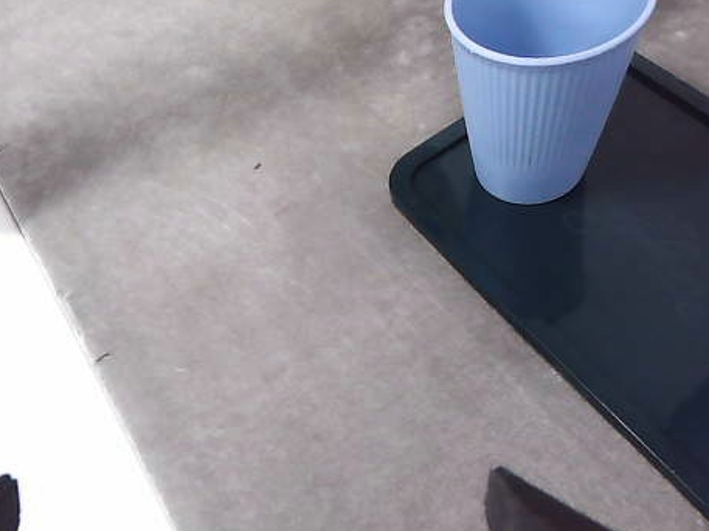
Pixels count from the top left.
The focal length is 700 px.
Which side of the fingers is the tray at x=613, y=297 on, and how far over? Round it.
Right: 17 cm.
Would the tray at x=613, y=297 remain out ahead of the end effector after it moves 50 cm forward? Reply YES or NO.
NO.
